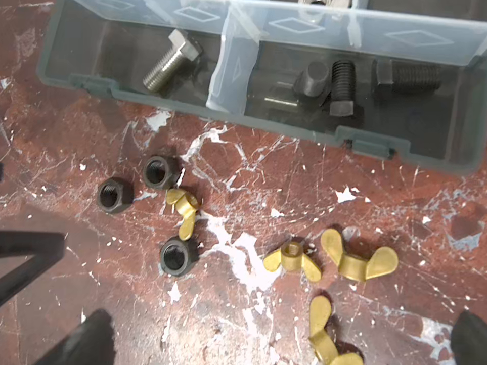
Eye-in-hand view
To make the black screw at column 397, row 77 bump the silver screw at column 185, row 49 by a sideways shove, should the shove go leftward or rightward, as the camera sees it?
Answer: leftward
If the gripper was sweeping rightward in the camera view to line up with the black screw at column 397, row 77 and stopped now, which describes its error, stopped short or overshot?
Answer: stopped short
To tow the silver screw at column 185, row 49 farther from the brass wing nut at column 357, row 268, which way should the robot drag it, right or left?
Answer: left
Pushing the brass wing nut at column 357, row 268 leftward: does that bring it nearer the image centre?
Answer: yes
